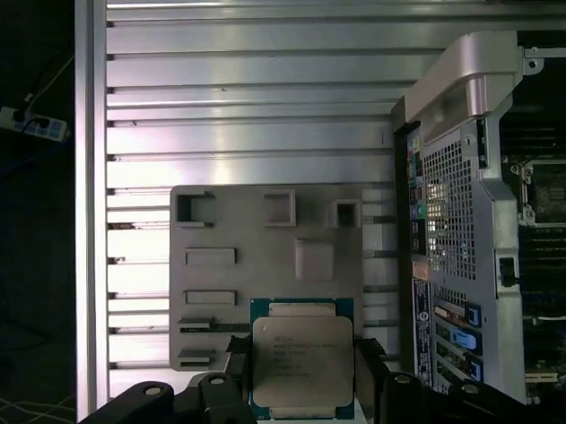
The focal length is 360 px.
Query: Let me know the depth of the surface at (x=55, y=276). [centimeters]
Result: That's 120.1 centimeters.
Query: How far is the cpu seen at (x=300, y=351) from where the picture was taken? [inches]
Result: Depth: 5.7 inches.
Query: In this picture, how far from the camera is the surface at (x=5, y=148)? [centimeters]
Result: Around 121.3 centimeters.
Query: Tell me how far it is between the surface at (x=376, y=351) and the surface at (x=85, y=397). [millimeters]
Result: approx 398 millimeters
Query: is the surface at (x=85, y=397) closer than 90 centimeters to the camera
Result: yes
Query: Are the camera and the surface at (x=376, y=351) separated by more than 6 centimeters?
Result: yes
